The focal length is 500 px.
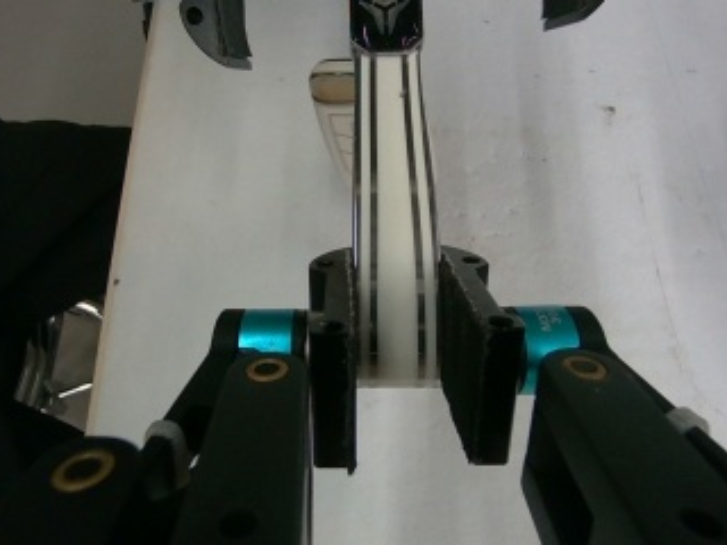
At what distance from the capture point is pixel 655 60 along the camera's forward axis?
28.5cm

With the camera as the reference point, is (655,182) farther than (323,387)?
Yes

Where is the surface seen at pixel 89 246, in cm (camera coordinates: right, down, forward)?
(-21.4, -2.1, 37.6)

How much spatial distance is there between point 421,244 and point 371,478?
138 millimetres

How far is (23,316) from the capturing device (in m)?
0.382

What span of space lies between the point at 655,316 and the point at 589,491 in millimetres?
210

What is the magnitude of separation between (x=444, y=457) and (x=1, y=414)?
0.279m

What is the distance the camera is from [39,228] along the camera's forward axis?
0.361 metres

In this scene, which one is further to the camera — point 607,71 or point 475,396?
point 607,71

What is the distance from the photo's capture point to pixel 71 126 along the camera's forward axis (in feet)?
1.300

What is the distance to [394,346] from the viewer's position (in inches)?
3.74

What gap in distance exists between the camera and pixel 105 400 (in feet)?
0.690

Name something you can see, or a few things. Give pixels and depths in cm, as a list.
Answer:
- flat polished metal bar (389, 216): 10.0 cm

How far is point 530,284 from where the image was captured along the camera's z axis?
9.26 inches

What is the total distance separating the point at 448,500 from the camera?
202mm

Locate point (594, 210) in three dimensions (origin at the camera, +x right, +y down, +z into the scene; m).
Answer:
(0.114, -0.031, 0.250)

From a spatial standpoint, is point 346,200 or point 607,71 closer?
point 346,200

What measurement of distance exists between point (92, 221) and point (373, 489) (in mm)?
304
